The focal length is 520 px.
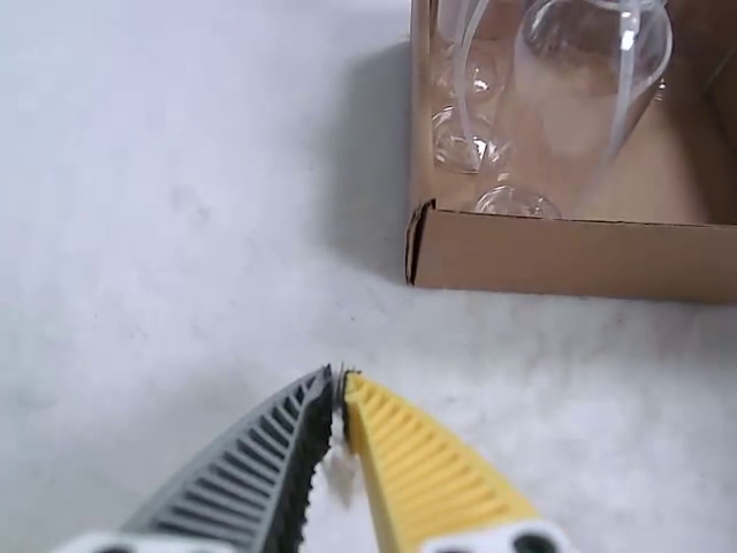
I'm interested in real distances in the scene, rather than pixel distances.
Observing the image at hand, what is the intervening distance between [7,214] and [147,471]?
0.131 meters

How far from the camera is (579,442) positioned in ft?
0.577

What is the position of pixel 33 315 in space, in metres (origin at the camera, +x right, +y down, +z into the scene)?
(-0.128, 0.014, 0.198)

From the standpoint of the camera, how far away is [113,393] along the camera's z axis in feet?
0.601

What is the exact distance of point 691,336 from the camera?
0.629ft

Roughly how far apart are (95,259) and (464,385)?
153 mm

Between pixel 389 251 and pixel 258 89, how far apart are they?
0.112m

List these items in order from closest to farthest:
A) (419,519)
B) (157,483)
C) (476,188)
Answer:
(419,519)
(157,483)
(476,188)

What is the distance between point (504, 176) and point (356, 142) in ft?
0.225

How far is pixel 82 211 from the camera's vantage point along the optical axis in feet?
0.725

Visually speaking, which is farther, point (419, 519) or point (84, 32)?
point (84, 32)

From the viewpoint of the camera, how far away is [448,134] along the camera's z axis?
0.241m

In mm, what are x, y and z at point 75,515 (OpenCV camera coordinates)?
(-93, 75, 164)

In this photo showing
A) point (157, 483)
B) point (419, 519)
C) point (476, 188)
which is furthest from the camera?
point (476, 188)

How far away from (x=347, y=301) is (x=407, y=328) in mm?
25

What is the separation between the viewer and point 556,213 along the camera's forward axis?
0.746ft

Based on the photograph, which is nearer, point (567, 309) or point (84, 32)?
point (567, 309)

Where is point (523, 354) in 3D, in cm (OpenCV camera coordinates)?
(5.6, 2.8, 19.1)

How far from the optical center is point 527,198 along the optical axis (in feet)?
0.750

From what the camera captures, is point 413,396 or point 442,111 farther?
point 442,111

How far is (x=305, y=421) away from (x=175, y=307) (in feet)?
0.356

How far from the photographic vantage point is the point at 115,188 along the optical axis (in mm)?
227

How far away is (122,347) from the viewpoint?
0.628 feet
